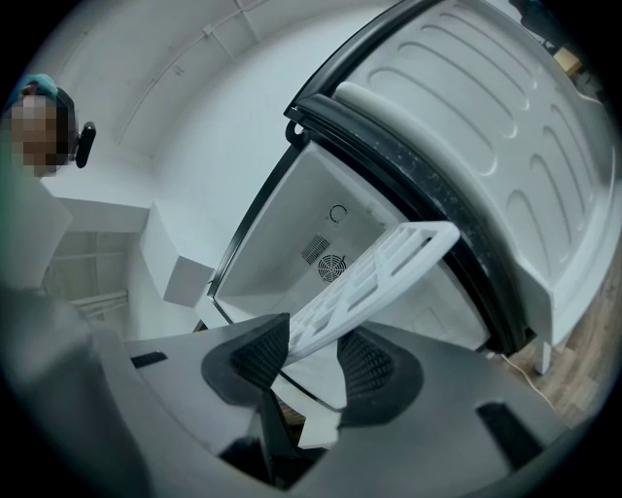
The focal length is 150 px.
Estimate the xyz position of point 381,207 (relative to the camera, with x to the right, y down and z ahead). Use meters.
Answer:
(0.084, -0.047, 0.162)

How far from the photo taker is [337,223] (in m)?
0.375

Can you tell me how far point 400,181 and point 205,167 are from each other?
1096 mm

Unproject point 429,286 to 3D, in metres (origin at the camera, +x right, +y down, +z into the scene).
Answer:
(0.311, 0.104, 0.319)

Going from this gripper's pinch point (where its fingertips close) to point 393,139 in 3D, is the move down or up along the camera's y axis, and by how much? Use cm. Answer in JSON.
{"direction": "up", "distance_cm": 13.8}

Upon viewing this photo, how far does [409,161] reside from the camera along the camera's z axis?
0.300 ft

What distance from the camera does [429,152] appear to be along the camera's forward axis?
83mm

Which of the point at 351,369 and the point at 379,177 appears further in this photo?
the point at 379,177

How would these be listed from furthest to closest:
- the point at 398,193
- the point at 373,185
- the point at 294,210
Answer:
the point at 294,210
the point at 373,185
the point at 398,193

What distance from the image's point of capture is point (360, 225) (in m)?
0.358

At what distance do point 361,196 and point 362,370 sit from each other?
0.676 feet

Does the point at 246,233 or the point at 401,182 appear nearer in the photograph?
the point at 401,182

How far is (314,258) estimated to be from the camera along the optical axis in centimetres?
41.5

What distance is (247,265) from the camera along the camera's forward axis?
28.4 cm

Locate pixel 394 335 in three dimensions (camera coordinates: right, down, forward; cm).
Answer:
(4.8, 5.1, 7.1)

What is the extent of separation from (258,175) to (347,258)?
60.5 cm

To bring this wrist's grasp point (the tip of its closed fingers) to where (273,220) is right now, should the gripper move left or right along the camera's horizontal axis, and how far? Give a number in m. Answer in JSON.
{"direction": "left", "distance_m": 0.056}

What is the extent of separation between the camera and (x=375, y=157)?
104 millimetres

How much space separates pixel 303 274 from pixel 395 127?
1.319 ft

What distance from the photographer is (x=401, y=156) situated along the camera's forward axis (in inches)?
3.65

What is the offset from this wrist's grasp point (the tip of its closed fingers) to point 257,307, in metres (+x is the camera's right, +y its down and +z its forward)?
(-0.133, 0.105, 0.245)

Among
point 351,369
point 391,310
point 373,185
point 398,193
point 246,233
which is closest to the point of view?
point 351,369

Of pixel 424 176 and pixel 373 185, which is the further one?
pixel 373 185

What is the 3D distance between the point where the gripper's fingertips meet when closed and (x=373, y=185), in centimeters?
15.2

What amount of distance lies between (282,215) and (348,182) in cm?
12.1

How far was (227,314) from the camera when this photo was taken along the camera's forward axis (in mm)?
290

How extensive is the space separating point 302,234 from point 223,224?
1.844 ft
